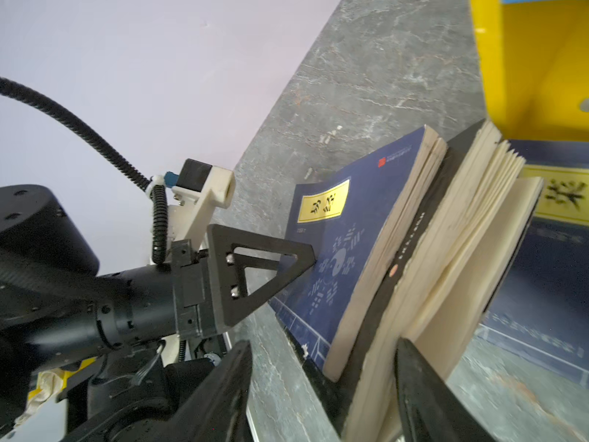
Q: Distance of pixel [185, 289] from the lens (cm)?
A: 18.1 centimeters.
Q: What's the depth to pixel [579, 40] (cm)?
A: 15.4 centimeters.
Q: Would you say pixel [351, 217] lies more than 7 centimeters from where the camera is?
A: Yes.
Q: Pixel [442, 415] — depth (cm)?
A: 5.9 centimeters.
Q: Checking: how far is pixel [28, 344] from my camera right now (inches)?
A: 7.4 inches.
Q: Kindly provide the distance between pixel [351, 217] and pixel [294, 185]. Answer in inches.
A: 8.0 inches.
